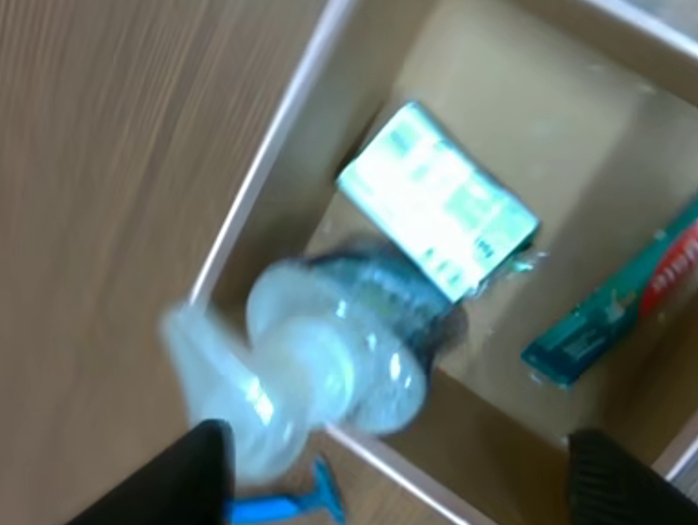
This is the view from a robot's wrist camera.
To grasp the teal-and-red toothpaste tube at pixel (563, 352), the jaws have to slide right.
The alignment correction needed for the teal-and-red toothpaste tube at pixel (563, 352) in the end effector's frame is 7.9 centimeters to the right and 11.1 centimeters down.
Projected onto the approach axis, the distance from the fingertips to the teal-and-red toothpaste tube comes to 17.3 centimeters.
